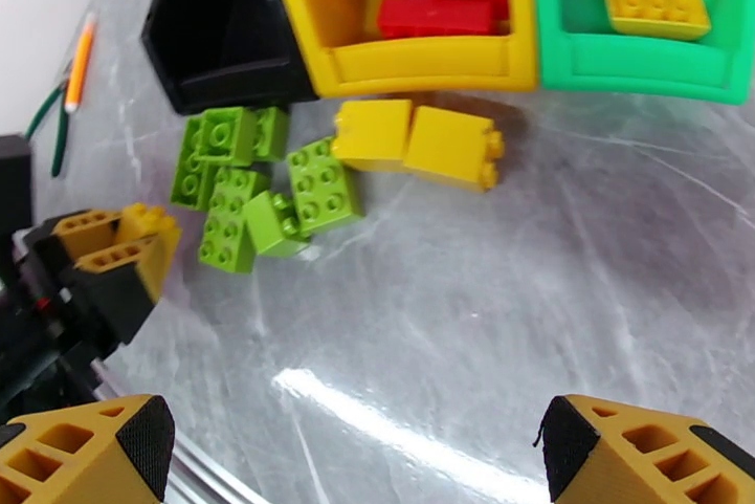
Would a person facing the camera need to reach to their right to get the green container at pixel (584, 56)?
no
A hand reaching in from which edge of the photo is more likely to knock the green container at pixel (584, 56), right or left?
right
